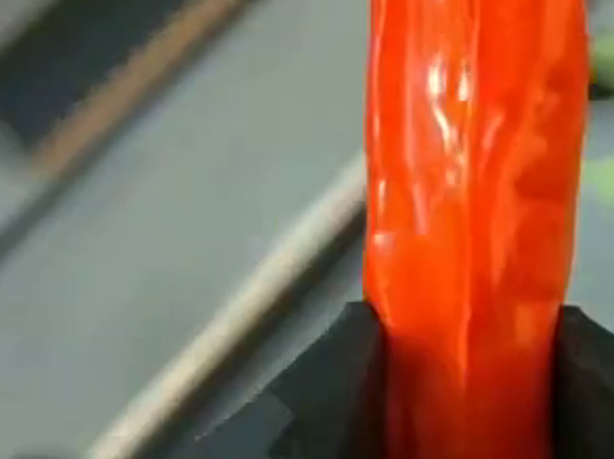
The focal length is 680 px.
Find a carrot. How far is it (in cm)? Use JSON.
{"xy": [470, 359], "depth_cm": 8.6}
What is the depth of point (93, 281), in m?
1.46
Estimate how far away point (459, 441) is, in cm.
8.7
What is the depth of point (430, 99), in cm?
9.1
